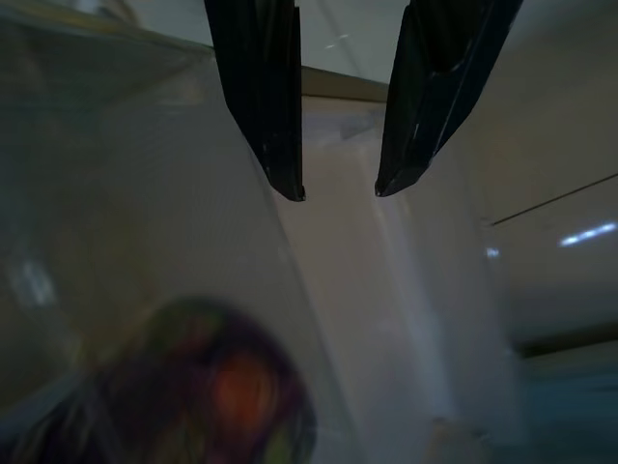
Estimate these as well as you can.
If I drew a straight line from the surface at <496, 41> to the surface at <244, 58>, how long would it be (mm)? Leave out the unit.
43
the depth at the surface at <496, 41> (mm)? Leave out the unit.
63
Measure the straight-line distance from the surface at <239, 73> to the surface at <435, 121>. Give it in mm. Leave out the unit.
39
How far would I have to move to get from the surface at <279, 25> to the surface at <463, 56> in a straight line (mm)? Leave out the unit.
32
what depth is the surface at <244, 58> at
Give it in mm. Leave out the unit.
68
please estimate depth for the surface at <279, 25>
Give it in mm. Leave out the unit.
65
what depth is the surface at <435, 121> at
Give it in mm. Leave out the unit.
76
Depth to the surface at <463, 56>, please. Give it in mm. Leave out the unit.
65
